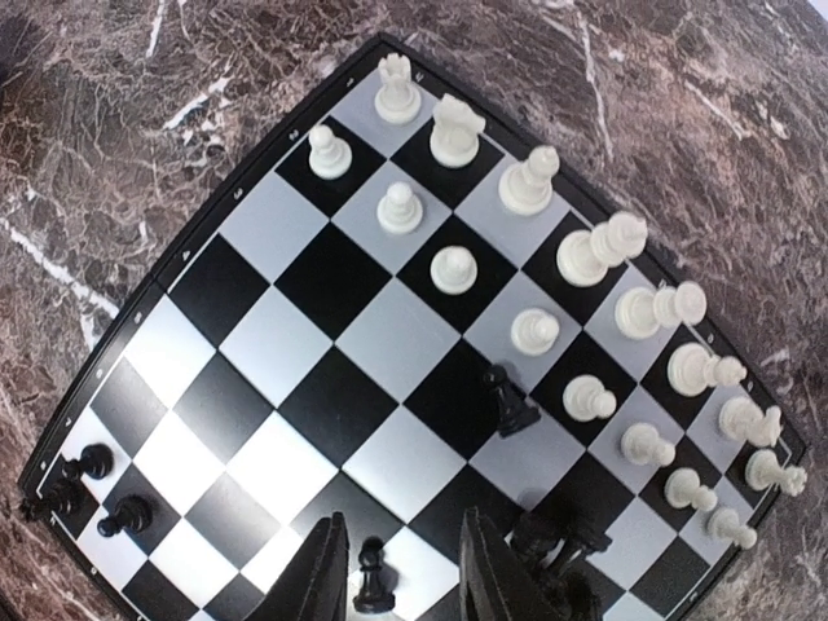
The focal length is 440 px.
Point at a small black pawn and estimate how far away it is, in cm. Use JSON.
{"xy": [519, 414], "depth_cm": 13.9}
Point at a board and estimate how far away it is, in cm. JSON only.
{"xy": [286, 375], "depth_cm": 15.4}
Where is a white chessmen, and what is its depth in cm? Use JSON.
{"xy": [456, 142], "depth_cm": 14.7}
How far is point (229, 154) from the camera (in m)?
0.18
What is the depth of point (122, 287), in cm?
17.6
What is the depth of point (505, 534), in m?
0.15
